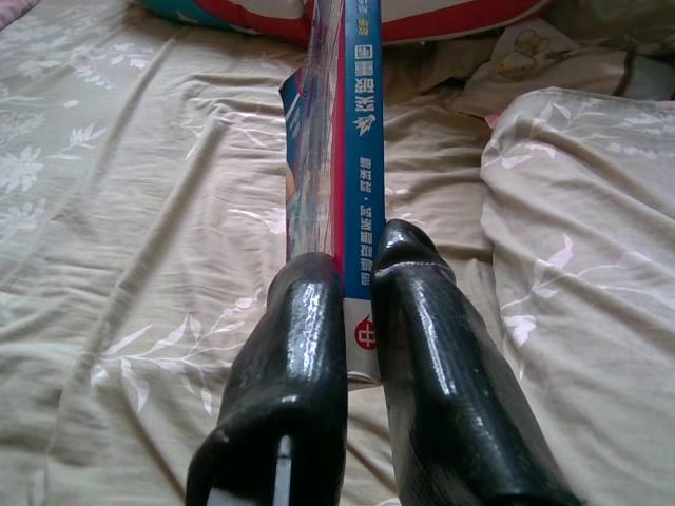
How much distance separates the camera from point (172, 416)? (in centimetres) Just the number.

35.6

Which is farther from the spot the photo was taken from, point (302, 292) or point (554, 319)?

point (554, 319)

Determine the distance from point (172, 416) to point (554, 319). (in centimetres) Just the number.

32.8

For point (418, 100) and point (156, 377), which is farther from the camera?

point (418, 100)

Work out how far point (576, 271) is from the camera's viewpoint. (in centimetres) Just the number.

35.1

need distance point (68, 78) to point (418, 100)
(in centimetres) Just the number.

61.0

